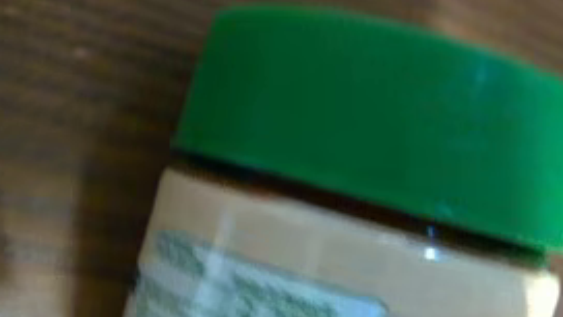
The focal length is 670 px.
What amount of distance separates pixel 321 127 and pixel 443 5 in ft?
0.300

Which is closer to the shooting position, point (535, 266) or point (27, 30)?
point (535, 266)

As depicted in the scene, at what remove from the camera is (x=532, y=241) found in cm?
8.9

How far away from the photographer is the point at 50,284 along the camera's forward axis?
0.406ft

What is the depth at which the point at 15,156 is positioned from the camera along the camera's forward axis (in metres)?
0.119

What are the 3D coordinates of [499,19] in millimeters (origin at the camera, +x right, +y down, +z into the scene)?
(54, -34, 174)

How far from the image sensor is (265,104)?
89 millimetres

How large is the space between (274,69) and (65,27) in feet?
0.164

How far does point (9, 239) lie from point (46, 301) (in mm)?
14

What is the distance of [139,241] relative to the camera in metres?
0.132

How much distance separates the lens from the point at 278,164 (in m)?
0.087

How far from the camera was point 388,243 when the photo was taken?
0.083m

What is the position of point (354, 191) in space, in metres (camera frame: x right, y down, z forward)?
(0.009, 0.004, 0.084)

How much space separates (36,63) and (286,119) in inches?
2.17

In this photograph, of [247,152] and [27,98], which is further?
[27,98]

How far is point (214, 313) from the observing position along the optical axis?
8.6cm

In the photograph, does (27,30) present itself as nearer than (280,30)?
No

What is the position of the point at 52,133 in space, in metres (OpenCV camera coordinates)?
(-0.041, -0.004, 0.121)

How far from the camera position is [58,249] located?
0.407ft
